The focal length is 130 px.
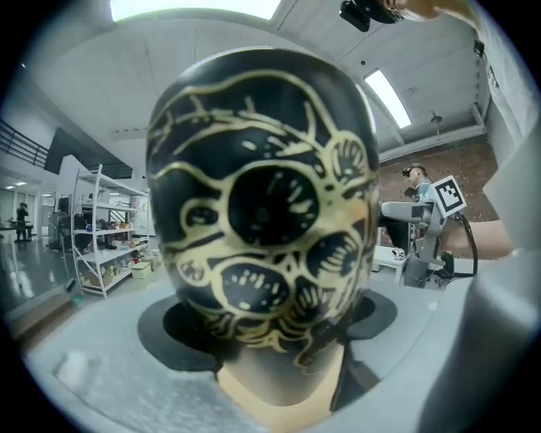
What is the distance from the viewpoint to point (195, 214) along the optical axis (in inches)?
5.17

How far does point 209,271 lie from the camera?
13.9 cm

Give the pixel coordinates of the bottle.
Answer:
[262, 202]

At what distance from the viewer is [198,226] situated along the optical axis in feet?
0.438

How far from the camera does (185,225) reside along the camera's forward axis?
134 mm

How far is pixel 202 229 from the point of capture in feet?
0.440

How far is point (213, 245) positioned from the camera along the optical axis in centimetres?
13.7

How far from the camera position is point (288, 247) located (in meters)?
0.140

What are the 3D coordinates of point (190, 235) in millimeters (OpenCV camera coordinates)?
(-96, 24, 135)

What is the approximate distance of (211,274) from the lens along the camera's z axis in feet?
0.459
